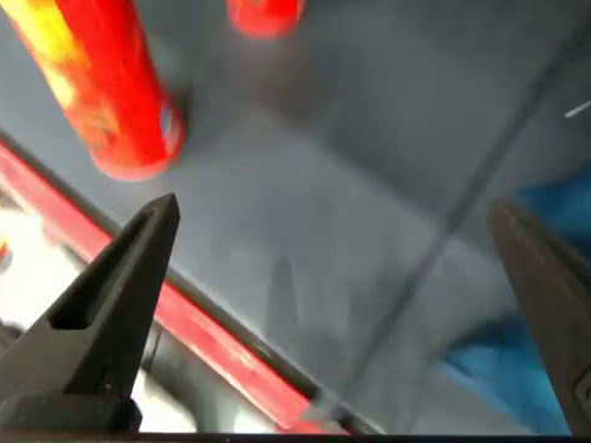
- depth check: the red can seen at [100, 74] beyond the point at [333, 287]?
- No
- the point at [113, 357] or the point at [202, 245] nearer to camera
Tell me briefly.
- Going with the point at [113, 357].
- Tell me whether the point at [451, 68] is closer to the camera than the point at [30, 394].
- No
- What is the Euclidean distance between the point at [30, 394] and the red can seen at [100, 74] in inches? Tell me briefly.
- Straight line: 6.7 inches.
